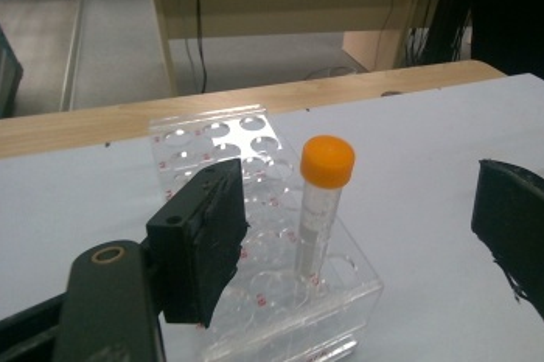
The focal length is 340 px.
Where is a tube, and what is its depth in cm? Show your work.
Pixel: (316, 215)
Opposite edges: (303, 279), (332, 136)
Size in the image = sqrt((332 - 303)**2 + (279 - 136)**2) = 146 px
True size ~ 6.2 cm
Distance = focal length * true size / size in the image = 340 * 6.2 / 146 = 14.4 cm
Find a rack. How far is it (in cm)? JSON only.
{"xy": [219, 145], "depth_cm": 20.7}
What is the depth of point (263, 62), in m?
2.013
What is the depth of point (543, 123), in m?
0.418
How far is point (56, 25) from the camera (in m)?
2.126
